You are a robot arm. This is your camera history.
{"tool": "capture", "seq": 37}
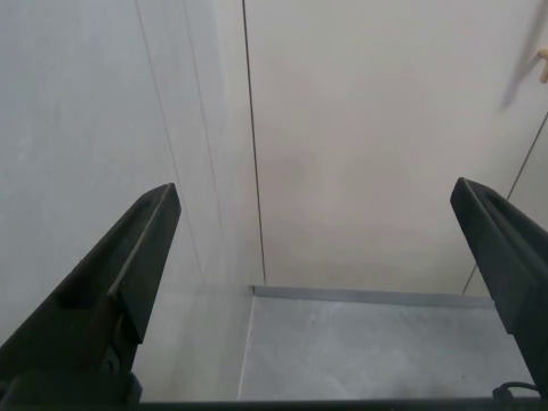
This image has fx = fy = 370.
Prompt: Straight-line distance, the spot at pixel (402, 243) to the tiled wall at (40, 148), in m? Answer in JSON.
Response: {"result_m": 0.600}

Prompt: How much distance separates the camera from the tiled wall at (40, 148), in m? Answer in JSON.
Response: {"result_m": 0.171}

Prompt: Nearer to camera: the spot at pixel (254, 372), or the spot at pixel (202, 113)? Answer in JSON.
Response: {"result": "spot at pixel (202, 113)"}

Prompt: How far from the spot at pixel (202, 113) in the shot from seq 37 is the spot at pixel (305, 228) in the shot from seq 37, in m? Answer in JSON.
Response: {"result_m": 0.312}

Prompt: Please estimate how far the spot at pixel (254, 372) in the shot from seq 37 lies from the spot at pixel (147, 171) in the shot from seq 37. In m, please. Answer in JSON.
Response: {"result_m": 0.577}

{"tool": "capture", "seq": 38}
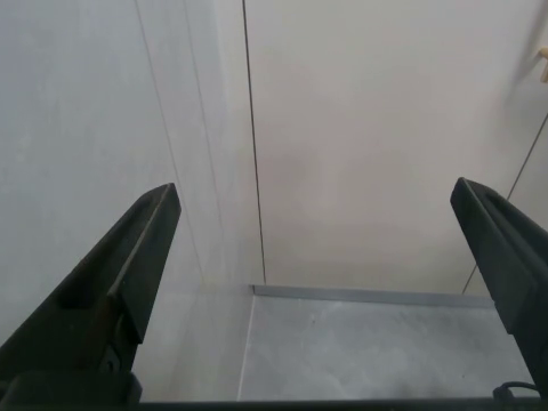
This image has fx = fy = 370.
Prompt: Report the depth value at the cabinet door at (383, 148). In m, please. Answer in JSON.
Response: {"result_m": 0.537}

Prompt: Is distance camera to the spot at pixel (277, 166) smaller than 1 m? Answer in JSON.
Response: {"result": true}

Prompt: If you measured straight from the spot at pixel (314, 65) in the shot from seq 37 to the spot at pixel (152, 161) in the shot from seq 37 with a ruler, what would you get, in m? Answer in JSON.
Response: {"result_m": 0.274}

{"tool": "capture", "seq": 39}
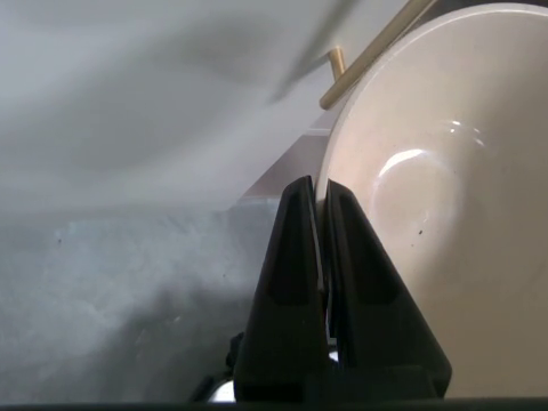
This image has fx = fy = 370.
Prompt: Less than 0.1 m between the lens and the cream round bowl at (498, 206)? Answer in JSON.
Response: {"result": false}

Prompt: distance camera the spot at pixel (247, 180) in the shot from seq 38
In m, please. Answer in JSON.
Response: {"result_m": 0.604}

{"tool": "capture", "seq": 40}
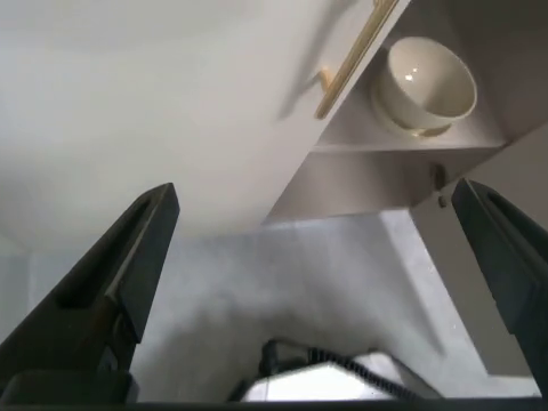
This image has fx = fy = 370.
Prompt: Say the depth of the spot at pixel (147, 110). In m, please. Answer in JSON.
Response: {"result_m": 0.349}

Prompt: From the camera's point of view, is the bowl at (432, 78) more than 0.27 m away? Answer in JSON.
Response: {"result": true}

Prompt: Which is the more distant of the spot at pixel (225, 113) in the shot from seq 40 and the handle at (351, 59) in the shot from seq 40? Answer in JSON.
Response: {"result": "spot at pixel (225, 113) in the shot from seq 40"}

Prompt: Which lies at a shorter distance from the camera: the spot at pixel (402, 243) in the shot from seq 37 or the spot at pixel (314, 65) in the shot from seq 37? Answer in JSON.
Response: {"result": "spot at pixel (314, 65) in the shot from seq 37"}

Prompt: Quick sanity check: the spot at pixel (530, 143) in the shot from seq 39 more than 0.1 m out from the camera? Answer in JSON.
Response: {"result": true}

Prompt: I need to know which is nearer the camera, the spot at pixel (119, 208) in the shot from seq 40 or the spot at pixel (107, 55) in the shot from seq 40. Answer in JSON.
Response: {"result": "spot at pixel (107, 55) in the shot from seq 40"}

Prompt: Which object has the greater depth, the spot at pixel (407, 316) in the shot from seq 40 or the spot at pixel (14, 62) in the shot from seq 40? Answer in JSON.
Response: {"result": "spot at pixel (407, 316) in the shot from seq 40"}

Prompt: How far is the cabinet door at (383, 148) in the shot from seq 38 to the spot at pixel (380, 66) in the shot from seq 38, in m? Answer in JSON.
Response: {"result_m": 0.121}

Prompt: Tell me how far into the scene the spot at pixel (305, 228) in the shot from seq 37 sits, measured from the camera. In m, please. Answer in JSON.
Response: {"result_m": 0.655}

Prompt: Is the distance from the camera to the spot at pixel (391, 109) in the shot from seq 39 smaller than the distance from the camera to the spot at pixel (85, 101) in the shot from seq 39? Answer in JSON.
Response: {"result": true}

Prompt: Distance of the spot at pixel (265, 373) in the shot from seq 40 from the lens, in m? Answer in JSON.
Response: {"result_m": 0.581}

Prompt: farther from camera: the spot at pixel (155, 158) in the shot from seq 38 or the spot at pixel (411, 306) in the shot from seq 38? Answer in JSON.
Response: {"result": "spot at pixel (411, 306) in the shot from seq 38"}

